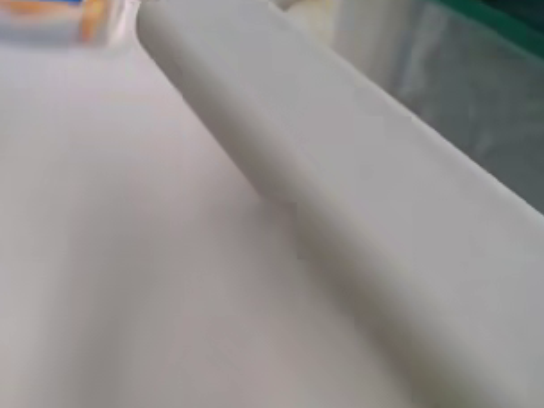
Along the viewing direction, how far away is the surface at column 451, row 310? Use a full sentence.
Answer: Seen from the camera, the surface at column 451, row 310 lies at a depth of 78 mm.
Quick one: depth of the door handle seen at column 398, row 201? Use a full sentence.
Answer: The camera depth at the door handle seen at column 398, row 201 is 91 mm.
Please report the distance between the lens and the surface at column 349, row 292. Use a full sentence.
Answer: The camera depth at the surface at column 349, row 292 is 90 mm.
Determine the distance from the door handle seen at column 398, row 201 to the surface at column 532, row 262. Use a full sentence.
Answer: The door handle seen at column 398, row 201 and the surface at column 532, row 262 are 18 mm apart.
